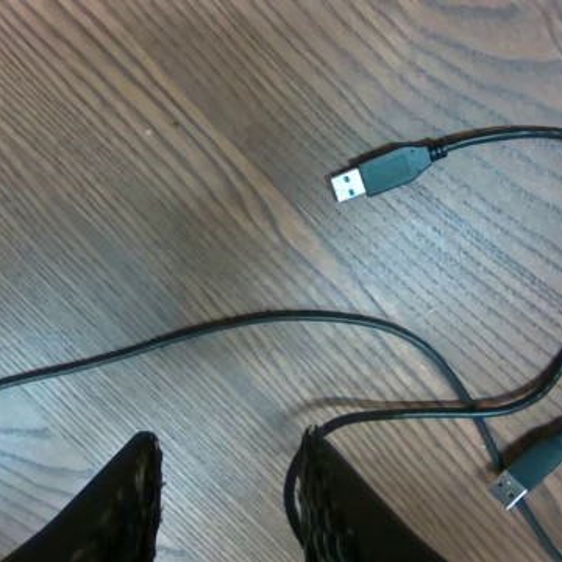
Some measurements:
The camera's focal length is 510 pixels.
### Can I get the width of the small connector at column 394, row 166?
approximately 16 mm

### real length of the small connector at column 394, row 166?
approximately 48 mm

### How far is the small connector at column 394, row 166 from where the picture was taken?
approximately 216 mm

